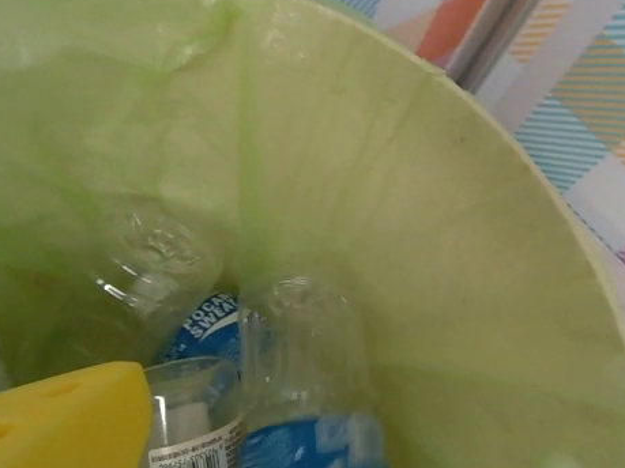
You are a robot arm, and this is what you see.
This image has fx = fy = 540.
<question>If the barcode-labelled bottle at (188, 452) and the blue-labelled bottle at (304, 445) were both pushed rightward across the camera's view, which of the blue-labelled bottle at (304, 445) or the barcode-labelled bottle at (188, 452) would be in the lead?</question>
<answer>the blue-labelled bottle</answer>
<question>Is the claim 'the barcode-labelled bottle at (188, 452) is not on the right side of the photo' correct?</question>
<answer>yes</answer>
